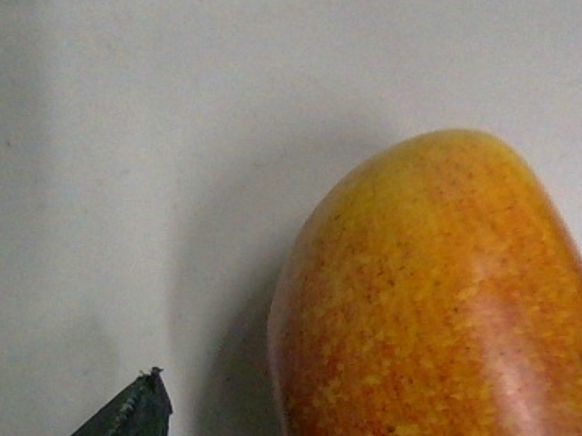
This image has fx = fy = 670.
The depth of the mango seen at 492,404 is 75 mm.
The estimated depth of pixel 174,426 from the camera is 127 mm.
distance from pixel 140,256 to the mango seen at 492,404 is roughly 84 mm
Pixel 289,25 has a depth from the camera of 153 mm.
In this image, the depth of pixel 427,407 is roughly 76 mm.
Between pixel 54,281 and pixel 284,390, the more distant from the lens is pixel 54,281.
